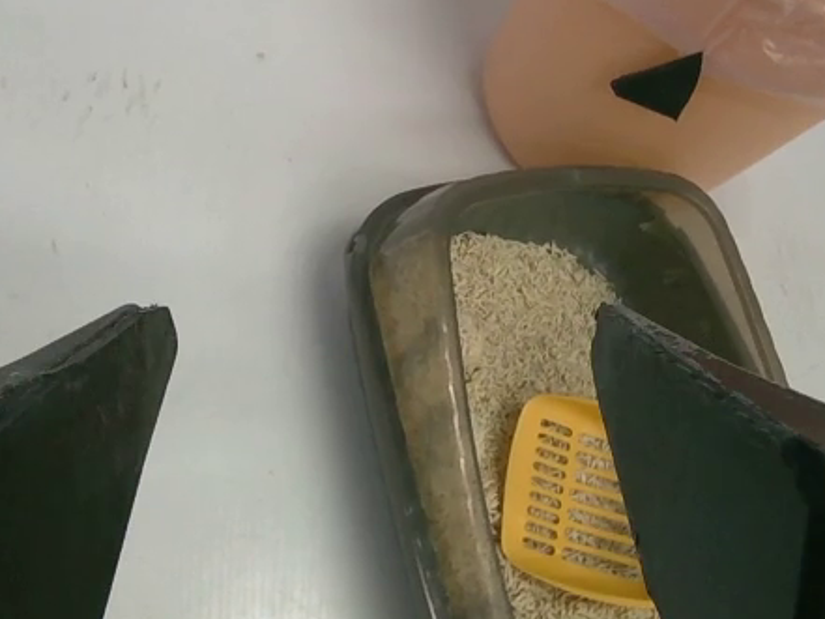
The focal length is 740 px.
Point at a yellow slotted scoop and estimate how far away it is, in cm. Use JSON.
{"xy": [567, 533], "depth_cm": 41.3}
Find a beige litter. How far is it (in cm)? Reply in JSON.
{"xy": [530, 300], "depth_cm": 49.3}
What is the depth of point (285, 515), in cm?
38.1
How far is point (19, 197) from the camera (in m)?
0.410
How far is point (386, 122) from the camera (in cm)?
53.7
